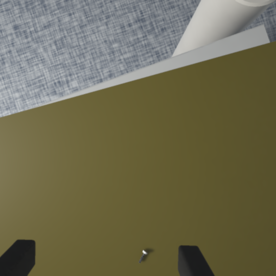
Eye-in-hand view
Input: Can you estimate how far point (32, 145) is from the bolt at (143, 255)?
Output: 0.215 m
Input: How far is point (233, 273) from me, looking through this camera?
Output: 0.349 m
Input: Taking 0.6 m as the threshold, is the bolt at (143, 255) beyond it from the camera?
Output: no
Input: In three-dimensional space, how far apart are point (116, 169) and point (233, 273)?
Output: 0.214 m
